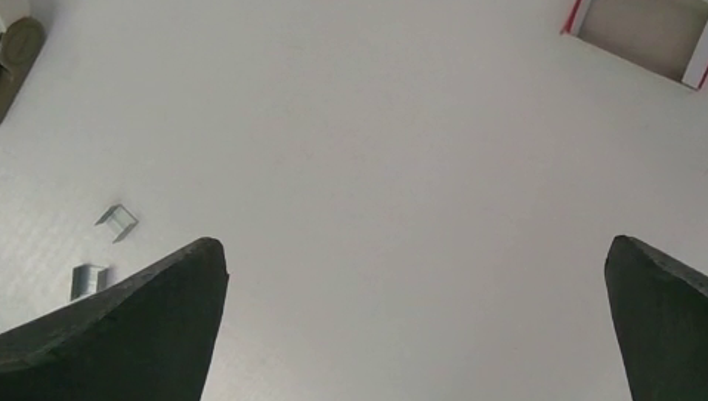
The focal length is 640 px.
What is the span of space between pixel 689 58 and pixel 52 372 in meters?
0.284

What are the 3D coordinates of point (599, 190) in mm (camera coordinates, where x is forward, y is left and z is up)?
(288, -115, 5)

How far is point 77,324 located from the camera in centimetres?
9.7

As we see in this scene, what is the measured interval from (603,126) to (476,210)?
0.071 meters

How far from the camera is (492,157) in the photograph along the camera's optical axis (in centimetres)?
29.3

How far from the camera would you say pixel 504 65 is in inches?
11.36

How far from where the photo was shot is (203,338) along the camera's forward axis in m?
0.138

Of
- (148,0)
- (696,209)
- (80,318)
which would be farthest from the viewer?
(148,0)

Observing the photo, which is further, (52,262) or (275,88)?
(52,262)

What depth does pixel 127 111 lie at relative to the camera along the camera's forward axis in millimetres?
314

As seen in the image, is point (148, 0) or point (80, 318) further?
point (148, 0)

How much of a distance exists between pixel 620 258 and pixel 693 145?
0.180 meters

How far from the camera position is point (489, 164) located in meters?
0.293

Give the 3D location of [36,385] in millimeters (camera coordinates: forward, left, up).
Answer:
(80, 37, -22)

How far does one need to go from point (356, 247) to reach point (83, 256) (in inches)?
5.23

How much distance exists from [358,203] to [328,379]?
0.283 feet

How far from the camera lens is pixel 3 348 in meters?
0.090

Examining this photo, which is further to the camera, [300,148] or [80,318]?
[300,148]

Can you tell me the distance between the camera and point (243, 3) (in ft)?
0.991

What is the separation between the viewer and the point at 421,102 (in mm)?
295

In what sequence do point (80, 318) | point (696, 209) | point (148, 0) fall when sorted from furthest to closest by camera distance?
point (148, 0) → point (696, 209) → point (80, 318)

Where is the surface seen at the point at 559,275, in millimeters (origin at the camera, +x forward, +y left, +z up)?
(294, -97, -36)

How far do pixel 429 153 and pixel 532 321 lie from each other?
9.4 centimetres
